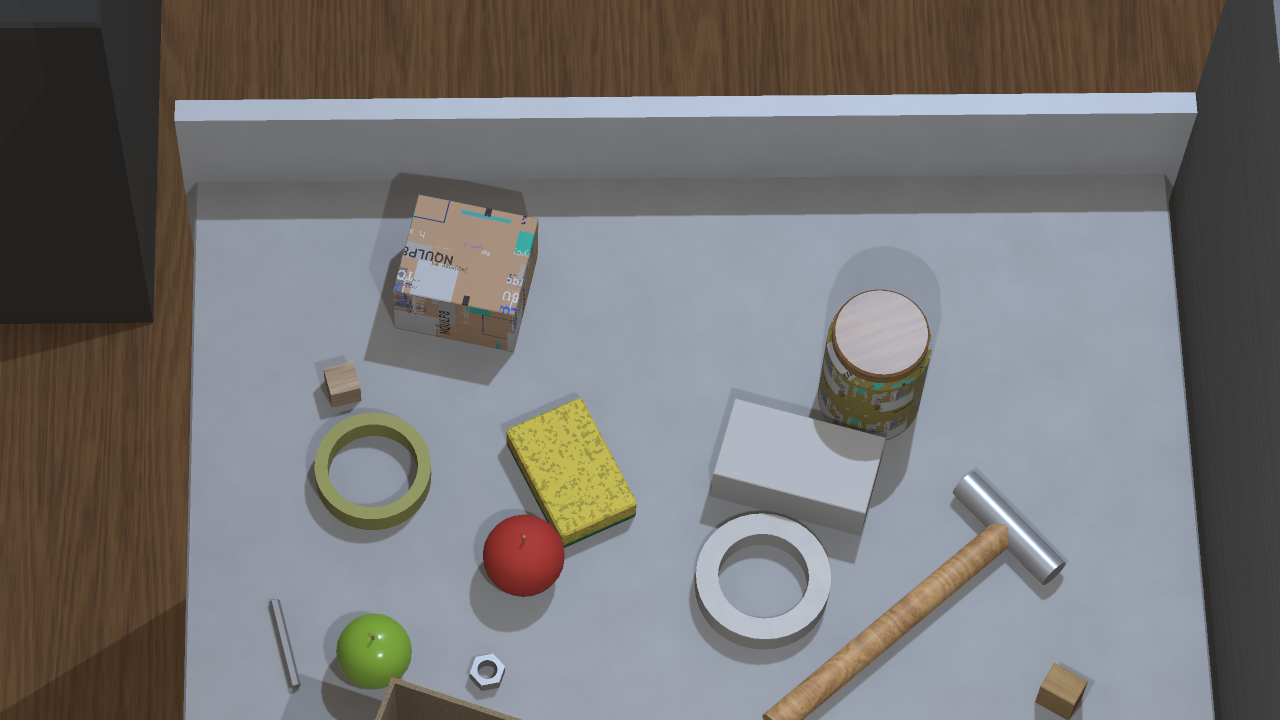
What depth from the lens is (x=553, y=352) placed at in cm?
353.4

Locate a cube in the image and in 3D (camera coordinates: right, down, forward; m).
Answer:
[342,384], at (-0.252, 0.021, 3.486)

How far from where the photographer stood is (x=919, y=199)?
3.61 meters

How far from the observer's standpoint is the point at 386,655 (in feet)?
11.01

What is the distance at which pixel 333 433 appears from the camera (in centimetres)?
346.9

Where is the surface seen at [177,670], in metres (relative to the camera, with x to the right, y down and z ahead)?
(-0.494, 0.331, 4.388)

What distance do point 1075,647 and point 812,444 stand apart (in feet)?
0.91

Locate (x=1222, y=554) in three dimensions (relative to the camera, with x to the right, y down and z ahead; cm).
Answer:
(48.6, 16.2, 342.9)

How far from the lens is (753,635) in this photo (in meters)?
3.40

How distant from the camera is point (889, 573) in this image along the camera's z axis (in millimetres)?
3457

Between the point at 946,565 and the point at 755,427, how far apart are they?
197 millimetres

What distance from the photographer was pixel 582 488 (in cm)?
345.0

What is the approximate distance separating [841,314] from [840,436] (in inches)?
4.38

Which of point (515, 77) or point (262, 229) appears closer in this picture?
point (262, 229)

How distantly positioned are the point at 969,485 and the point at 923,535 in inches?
2.27

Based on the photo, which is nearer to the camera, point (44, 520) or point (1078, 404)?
point (1078, 404)

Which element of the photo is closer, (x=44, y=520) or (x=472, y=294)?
(x=472, y=294)

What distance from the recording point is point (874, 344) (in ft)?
11.15
